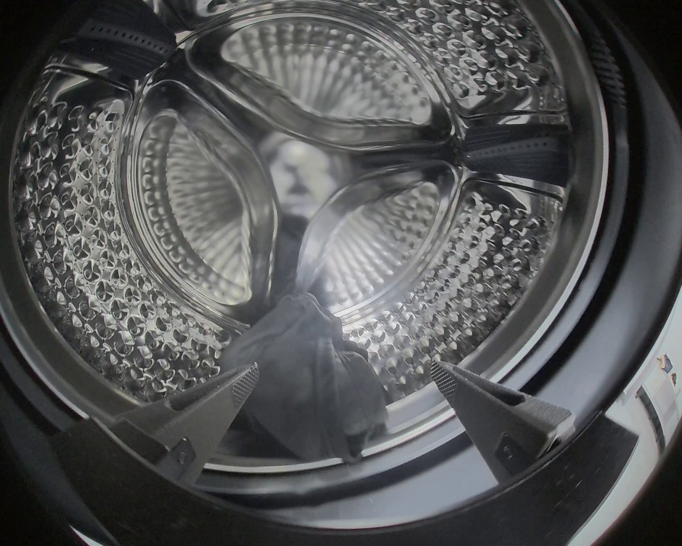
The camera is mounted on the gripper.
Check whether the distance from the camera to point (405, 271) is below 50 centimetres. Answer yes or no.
yes
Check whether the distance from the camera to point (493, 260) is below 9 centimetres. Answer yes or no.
no
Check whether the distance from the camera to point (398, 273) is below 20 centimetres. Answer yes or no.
no
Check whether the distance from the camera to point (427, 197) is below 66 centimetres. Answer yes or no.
yes
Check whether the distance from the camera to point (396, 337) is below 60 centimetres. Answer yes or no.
yes
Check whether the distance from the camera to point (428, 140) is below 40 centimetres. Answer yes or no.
yes
